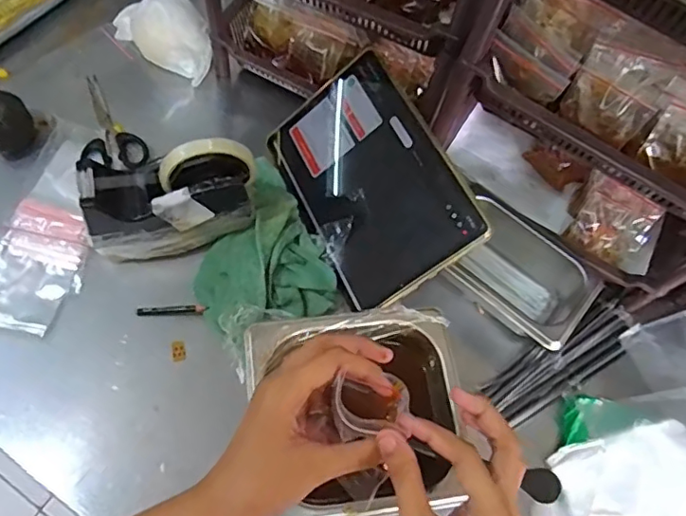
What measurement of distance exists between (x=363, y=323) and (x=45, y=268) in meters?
0.34

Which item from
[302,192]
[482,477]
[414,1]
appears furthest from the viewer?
[302,192]

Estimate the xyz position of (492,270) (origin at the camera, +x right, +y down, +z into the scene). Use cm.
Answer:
(16.9, 1.5, 62.7)

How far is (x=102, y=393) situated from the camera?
538 mm

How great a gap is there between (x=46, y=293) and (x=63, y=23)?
0.39 m

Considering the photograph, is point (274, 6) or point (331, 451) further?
point (274, 6)

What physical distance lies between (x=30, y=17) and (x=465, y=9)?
1.858ft

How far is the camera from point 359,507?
415mm

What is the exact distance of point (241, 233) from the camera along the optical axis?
22.99 inches

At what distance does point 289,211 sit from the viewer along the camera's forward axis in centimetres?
59.1

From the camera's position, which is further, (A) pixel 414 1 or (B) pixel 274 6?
(B) pixel 274 6

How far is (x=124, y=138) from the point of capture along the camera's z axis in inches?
25.34

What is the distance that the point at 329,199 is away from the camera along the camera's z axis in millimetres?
606

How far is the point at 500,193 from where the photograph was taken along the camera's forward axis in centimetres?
63.9

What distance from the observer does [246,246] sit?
1.866 ft

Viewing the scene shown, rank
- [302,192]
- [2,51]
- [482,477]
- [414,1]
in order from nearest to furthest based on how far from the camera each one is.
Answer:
[482,477], [414,1], [302,192], [2,51]

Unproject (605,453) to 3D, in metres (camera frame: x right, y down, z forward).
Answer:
(0.247, 0.184, 0.519)

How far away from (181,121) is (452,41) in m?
0.38

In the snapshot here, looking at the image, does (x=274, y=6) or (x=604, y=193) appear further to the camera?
(x=274, y=6)

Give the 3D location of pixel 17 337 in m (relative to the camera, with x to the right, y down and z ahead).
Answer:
(-0.323, 0.079, 0.548)

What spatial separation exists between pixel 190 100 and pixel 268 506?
1.744 ft

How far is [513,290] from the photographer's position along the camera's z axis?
24.44 inches

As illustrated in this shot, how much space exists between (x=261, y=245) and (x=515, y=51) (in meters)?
0.29
